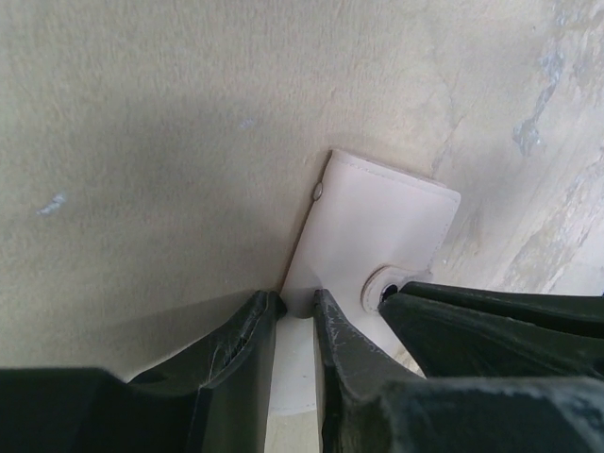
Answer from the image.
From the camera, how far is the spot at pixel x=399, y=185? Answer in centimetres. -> approx. 15.3 centimetres
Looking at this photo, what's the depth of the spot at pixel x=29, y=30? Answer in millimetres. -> approx. 84 millimetres
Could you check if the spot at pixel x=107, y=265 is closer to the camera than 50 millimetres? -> no
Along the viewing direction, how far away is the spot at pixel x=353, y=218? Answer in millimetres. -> approx. 148 millimetres
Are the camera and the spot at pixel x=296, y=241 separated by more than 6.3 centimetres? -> yes
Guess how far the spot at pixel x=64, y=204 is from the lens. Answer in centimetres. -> approx. 10.1 centimetres
